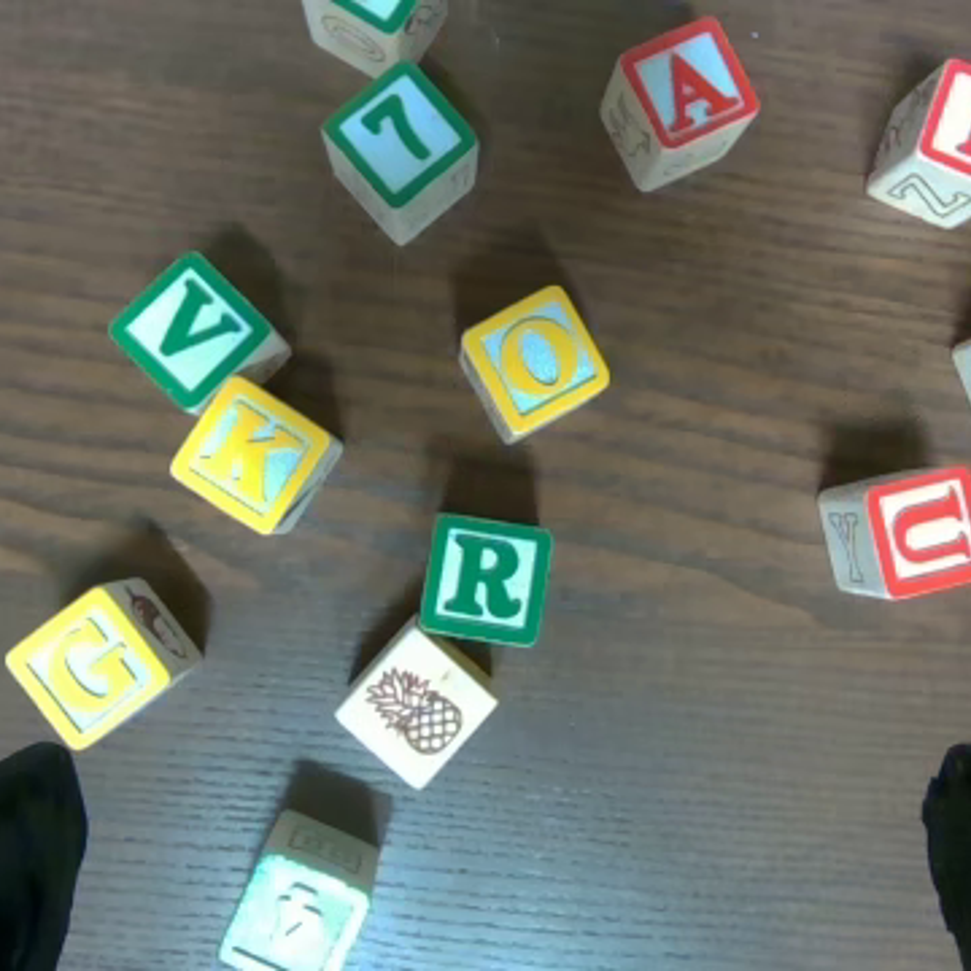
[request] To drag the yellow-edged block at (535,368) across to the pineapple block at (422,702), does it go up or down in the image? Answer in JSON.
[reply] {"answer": "down"}
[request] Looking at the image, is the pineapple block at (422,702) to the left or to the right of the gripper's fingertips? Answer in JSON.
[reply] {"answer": "left"}
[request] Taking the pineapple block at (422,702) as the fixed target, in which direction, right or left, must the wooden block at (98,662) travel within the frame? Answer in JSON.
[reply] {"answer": "right"}
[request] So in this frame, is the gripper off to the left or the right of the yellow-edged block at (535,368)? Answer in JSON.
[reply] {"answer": "left"}
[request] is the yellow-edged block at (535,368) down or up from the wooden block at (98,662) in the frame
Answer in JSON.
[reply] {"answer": "up"}
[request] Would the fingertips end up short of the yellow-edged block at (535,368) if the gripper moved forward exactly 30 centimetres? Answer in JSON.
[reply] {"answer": false}
